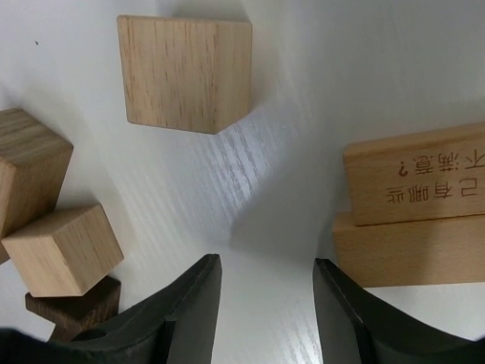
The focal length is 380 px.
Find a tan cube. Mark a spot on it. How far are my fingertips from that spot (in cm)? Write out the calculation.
Where the fingertips would meet: pixel (263, 268), depth ≈ 14.9 cm
Tan cube: pixel (69, 249), depth ≈ 15.1 cm
Forward = object depth − fingertip depth = 15.1 − 14.9 = 0.2 cm
Right of the fingertips ≈ -7.8 cm
Down from the fingertips ≈ -0.7 cm
Distance = √(forward² + right² + down²) = √(0.2² + (-7.8)² + (-0.7)²) = 7.8 cm
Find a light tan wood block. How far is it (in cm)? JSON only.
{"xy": [185, 68], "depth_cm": 10.1}
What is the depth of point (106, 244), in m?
0.169
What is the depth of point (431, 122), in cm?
11.7
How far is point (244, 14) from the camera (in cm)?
11.9
